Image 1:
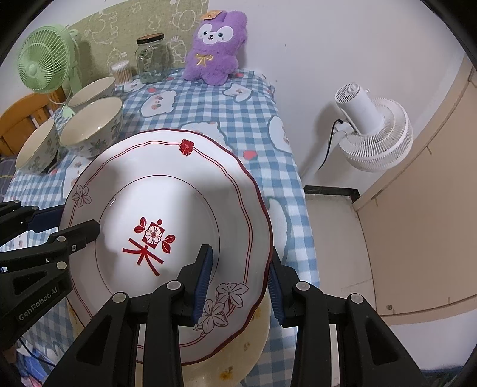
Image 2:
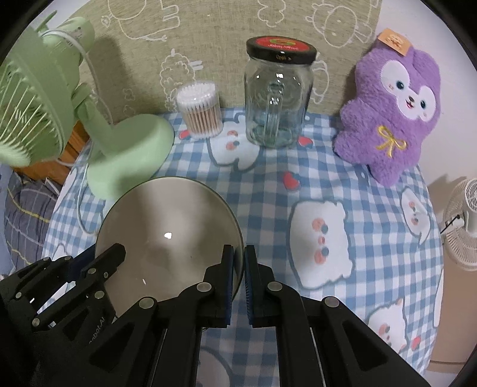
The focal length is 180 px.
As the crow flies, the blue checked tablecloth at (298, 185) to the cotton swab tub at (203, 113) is 151 mm.
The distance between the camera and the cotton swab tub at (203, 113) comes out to 214 mm.
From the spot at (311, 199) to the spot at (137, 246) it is 194 mm.
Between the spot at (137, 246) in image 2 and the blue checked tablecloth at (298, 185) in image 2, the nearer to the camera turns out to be the spot at (137, 246) in image 2.
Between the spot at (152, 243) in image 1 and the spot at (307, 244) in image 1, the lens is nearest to the spot at (152, 243) in image 1.
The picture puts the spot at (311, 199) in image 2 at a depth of 204 mm.
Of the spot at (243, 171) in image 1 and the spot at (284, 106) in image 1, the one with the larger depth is the spot at (284, 106) in image 1.
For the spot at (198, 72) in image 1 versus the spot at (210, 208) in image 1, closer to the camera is the spot at (210, 208) in image 1.
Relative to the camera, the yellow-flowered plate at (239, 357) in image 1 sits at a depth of 112 mm.
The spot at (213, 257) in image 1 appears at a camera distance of 123 mm.
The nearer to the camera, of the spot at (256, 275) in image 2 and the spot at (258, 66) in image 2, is the spot at (256, 275) in image 2.
